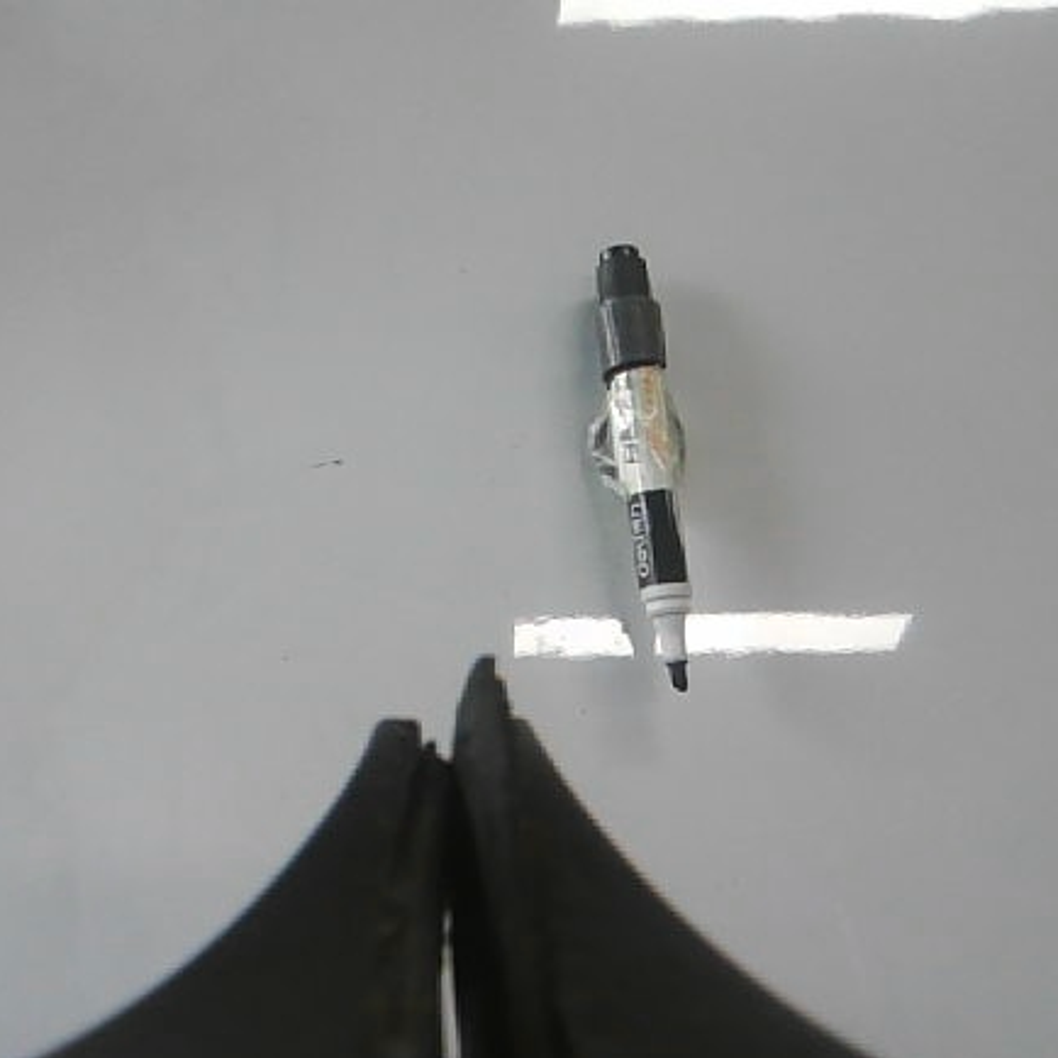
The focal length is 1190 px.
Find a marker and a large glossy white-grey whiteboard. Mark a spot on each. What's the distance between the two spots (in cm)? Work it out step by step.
Marker: pixel (637, 432), depth ≈ 35.6 cm
Large glossy white-grey whiteboard: pixel (140, 379), depth ≈ 38.2 cm
Difference across the image ≈ 15.6 cm
Depth difference = 38.2 − 35.6 = 2.6 cm
Total distance = √(difference across the image² + depth difference²) = √(15.6² + 2.6²) = 15.8 cm
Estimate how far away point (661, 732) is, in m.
0.366
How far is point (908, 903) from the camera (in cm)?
35.9
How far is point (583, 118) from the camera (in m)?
0.399
